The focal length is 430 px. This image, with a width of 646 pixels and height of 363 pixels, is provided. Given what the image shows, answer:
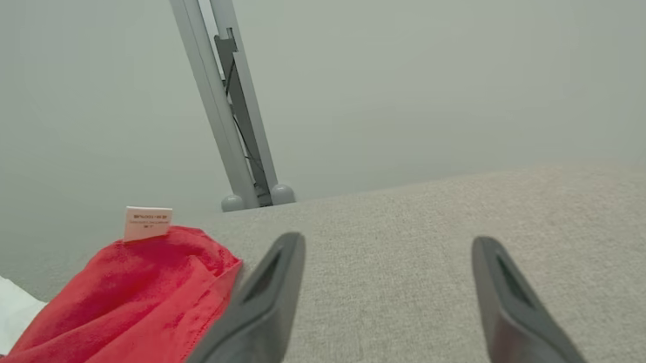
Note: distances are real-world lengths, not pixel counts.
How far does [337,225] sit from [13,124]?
2.014 ft

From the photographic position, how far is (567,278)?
241 millimetres

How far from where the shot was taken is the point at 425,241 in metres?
0.306

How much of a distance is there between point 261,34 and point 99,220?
1.385 feet

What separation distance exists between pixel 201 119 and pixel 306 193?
207 millimetres

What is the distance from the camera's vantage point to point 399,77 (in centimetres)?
69.4

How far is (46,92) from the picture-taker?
0.707 metres

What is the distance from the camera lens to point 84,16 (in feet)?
2.178

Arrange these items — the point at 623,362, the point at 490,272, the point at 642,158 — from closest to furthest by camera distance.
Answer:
the point at 490,272 → the point at 623,362 → the point at 642,158

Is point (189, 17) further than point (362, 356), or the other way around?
point (189, 17)

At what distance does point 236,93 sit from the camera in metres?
0.723

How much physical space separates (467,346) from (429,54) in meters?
0.557

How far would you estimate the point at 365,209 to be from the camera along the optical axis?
1.255 ft

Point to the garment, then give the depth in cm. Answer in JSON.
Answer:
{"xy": [98, 334], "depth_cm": 23.1}

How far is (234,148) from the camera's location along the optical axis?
2.452ft

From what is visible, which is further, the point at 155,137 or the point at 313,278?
the point at 155,137

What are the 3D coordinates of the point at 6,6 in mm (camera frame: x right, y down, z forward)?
(-425, -235, 661)

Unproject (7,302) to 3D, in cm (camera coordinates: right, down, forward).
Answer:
(-22.9, 8.9, 33.8)
